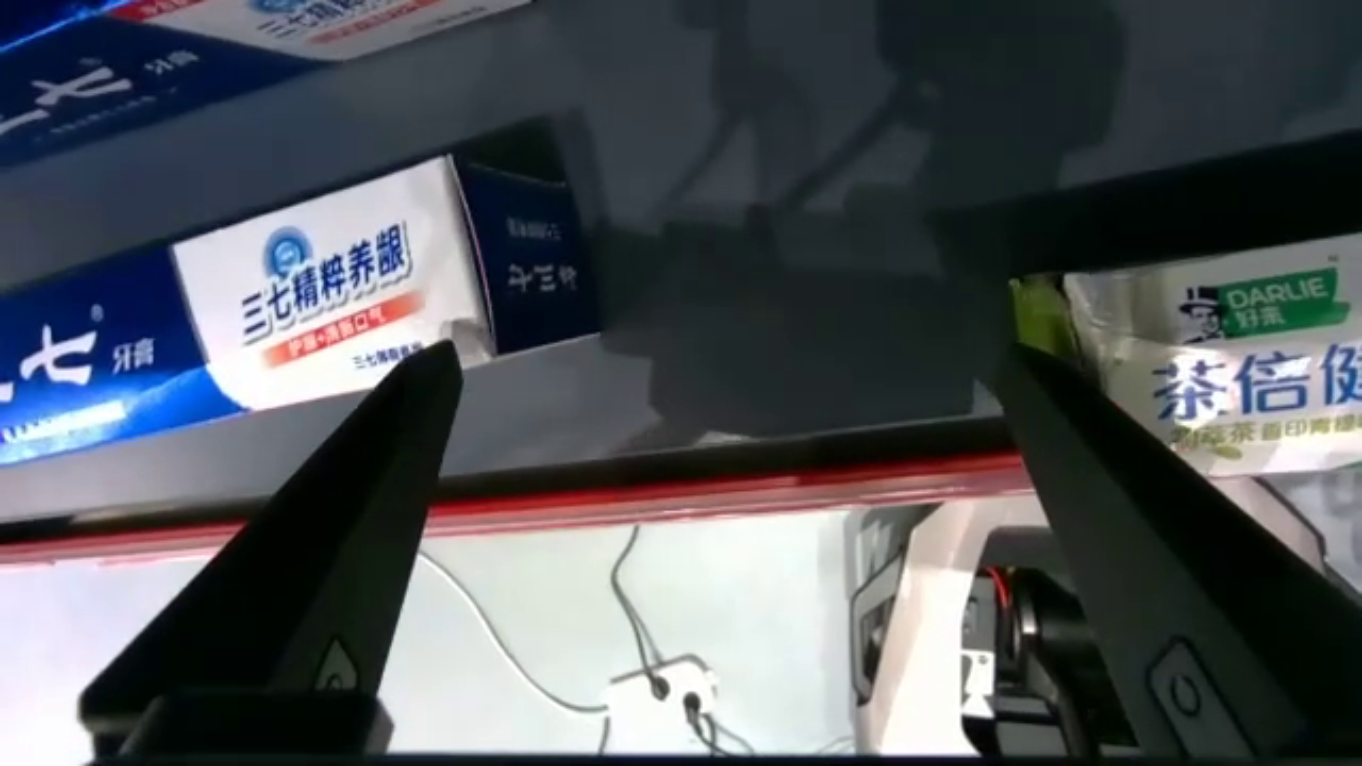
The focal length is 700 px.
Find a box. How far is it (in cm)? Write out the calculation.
Location: (262, 315)
Edges: (263, 216), (303, 401)
Size in the image = √((303 - 263)² + (401 - 216)²) = 189 px
Actual size ≈ 3.9 cm
Depth = focal length × actual size / size in the image = 700 × 3.9 / 189 = 14.4 cm
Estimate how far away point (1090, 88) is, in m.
0.15
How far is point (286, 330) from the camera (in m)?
0.14
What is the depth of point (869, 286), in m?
0.17
